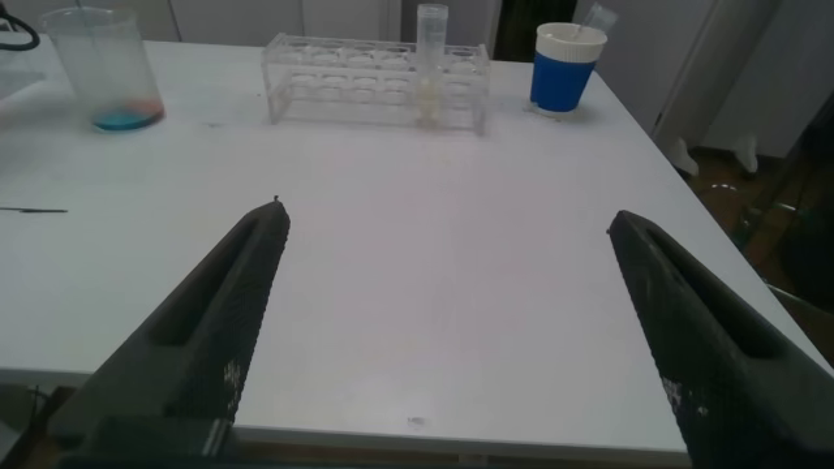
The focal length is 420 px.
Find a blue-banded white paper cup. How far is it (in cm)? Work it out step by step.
Position in the image: (566, 52)
Endpoints: (534, 66), (590, 72)
Size in the image = sqrt((590 - 534)**2 + (72 - 66)**2) = 56 px
Actual size ~ 6.2 cm
Distance from the camera = focal length * actual size / size in the image = 420 * 6.2 / 56 = 46.5 cm
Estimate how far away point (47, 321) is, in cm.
26.6
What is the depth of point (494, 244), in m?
0.337
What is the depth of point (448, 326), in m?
0.275
